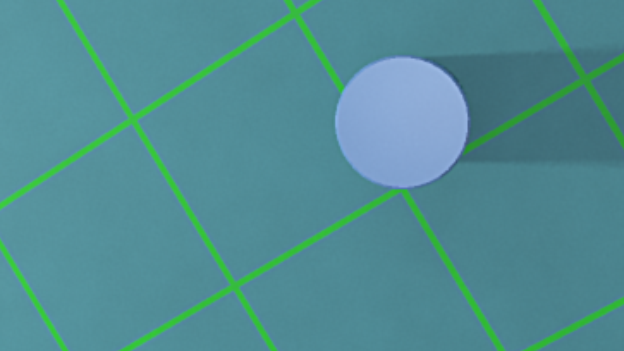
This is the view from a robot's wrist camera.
Less than 0.3 m between the lens and pixel column 122, row 49? (Y/N) Y
Less than 0.3 m between the lens and the cylinder at column 403, row 121? (Y/N) Y
Less than 0.4 m between the lens and pixel column 23, row 338? (Y/N) Y
Less than 0.14 m between the lens and pixel column 561, row 126? (Y/N) N
Less than 0.1 m between the lens and pixel column 439, row 6? (Y/N) N
Less than 0.47 m between the lens and pixel column 21, row 300? (Y/N) Y
